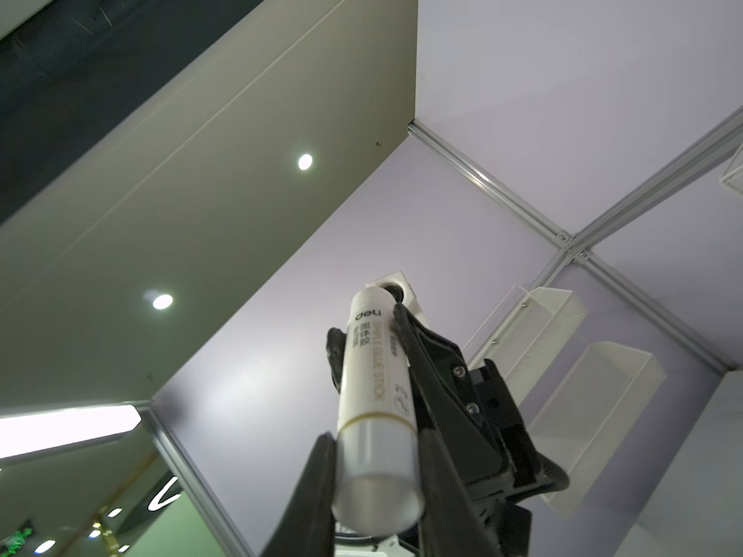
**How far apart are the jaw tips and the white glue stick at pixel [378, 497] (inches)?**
Approx. 0.8 inches.

